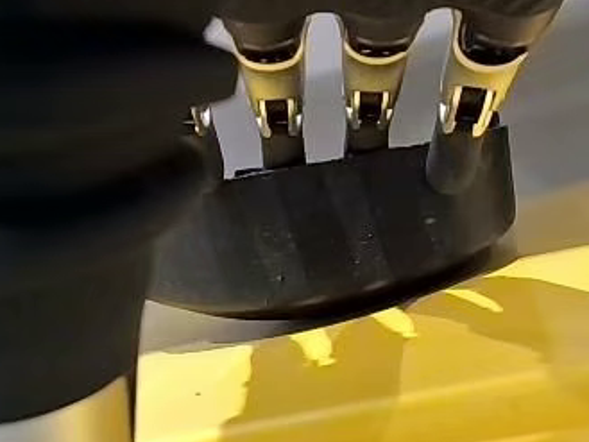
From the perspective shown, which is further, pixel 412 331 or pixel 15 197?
pixel 412 331

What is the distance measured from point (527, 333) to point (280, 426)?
49 millimetres

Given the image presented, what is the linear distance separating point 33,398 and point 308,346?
7.2cm

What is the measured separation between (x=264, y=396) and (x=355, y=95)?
0.330 ft

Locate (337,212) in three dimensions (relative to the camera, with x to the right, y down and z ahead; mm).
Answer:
(12, -2, 154)

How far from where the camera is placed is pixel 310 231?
0.154 metres

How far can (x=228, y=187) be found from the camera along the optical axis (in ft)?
0.512

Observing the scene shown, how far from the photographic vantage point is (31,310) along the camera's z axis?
0.193 feet

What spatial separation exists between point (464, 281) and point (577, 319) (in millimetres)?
52

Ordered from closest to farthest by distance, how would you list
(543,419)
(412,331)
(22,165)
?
(22,165) → (543,419) → (412,331)

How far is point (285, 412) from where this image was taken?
9.8cm

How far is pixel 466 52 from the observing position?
0.430 feet

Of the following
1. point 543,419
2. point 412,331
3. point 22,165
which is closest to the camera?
point 22,165

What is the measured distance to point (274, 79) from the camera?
17.2 centimetres

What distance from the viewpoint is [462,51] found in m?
0.131

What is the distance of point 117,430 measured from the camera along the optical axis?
74 mm

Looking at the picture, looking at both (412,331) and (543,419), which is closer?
(543,419)

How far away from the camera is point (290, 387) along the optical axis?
10.9 centimetres

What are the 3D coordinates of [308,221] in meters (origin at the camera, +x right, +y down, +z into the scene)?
(0.004, 0.000, 0.154)

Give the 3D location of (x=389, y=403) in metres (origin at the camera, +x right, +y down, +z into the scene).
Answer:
(0.016, 0.030, 0.089)

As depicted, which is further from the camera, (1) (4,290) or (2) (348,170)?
(2) (348,170)

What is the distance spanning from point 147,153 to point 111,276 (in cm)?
1.4

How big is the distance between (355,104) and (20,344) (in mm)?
135
